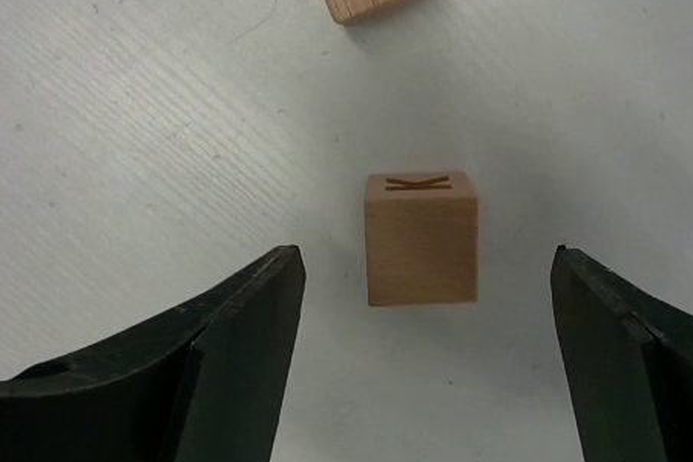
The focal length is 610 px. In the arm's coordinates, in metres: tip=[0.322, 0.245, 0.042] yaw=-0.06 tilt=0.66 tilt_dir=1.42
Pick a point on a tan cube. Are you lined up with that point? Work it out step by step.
Tan cube: pixel (420, 215)
Going straight down, the gripper lands at: (422, 251)
Error right in the picture ≈ -0.001 m
Error up in the picture ≈ 0.010 m
Picture right, in the arm's axes = (cos(yaw), sin(yaw)) = (cos(-0.06), sin(-0.06)) = (0.998, -0.060)
Picture up, in the arm's axes = (-sin(yaw), cos(yaw)) = (0.060, 0.998)
Move = error right * picture right + error up * picture up = -0.001 * (0.998, -0.060) + 0.010 * (0.060, 0.998) = (0.000, 0.010) m
New position = tip + move = (0.322, 0.245) + (0.000, 0.010) = (0.322, 0.255) m
Distance to move = sqrt(0.000^2 + 0.010^2) = 0.010 m
Lined up (within 0.02 m)? 0.010 < 0.02, so yes
